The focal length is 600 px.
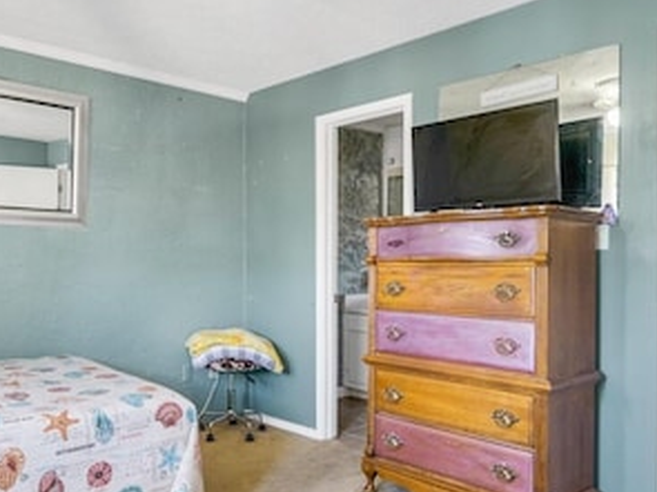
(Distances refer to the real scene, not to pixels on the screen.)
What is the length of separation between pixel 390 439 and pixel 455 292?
0.80 metres

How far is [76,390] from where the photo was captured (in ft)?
8.10

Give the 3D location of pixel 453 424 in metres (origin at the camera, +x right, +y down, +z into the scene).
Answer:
(0.53, 0.79, 2.70)

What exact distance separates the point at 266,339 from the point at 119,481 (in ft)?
7.03

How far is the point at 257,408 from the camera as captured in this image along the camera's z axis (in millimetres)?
4455

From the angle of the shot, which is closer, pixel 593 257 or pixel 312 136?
pixel 593 257

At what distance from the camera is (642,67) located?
2.75 m

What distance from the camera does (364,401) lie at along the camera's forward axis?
202 inches

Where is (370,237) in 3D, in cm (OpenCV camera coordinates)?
(20, -4, 310)

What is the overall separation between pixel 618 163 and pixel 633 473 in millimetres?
1357

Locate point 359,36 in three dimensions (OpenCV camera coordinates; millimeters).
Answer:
(159, -1192, 3491)

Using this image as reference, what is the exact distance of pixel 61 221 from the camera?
3517mm

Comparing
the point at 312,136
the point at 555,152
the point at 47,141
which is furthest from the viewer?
the point at 312,136

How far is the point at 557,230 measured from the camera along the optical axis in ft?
8.29

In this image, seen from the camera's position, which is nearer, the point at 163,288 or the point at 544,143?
the point at 544,143

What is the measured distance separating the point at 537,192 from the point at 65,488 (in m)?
2.26

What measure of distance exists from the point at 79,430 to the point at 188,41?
7.53 ft

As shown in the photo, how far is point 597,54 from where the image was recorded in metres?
2.87

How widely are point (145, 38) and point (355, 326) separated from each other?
9.18 feet

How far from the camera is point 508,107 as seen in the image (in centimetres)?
301

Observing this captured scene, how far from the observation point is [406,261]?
9.53ft

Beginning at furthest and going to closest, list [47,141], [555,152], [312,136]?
[312,136] → [47,141] → [555,152]

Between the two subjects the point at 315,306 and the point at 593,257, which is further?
the point at 315,306
